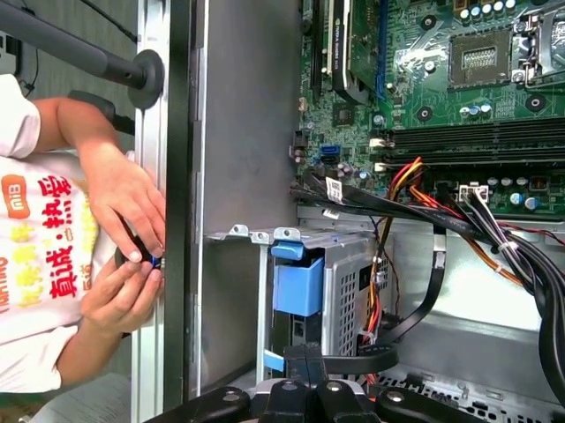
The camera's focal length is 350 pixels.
- Calculate the distance from the point at [482, 312] to the point at [403, 399]. [millimetres] A rough figure will do.
- 221 mm.
- Based on this photo, what's the distance between the point at [358, 39] and the point at [104, 209], in millimetres? A rough figure will do.
- 356 mm.
- How far away from the viewer does the point at [441, 219] sit, in millimetres? A rough figure will do.
- 227 mm.
- Give me the depth of the point at [482, 312]. [millimetres] A rough figure will do.
- 281 mm.
- Give me the range from the camera to the point at [428, 58]. [millimetres] A rough figure will do.
- 283 mm.
